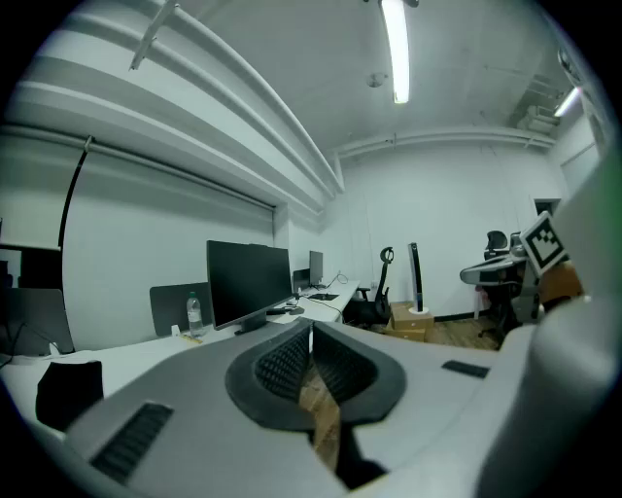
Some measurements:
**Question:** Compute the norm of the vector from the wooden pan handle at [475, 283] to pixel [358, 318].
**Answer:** I don't see any wooden pan handle in this image.

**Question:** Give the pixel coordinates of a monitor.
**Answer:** [248, 283]

